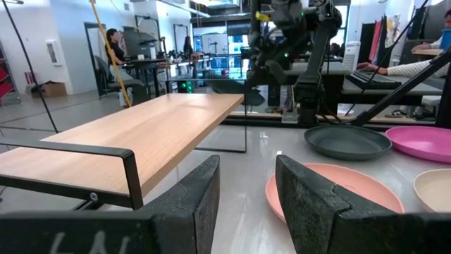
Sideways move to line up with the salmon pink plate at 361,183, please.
right: 8.4 inches

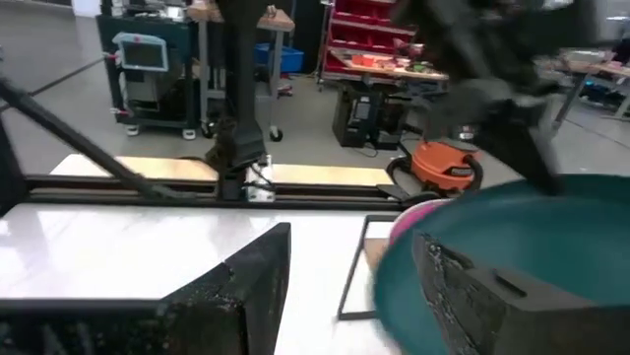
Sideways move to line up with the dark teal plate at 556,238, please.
right: 7.1 inches

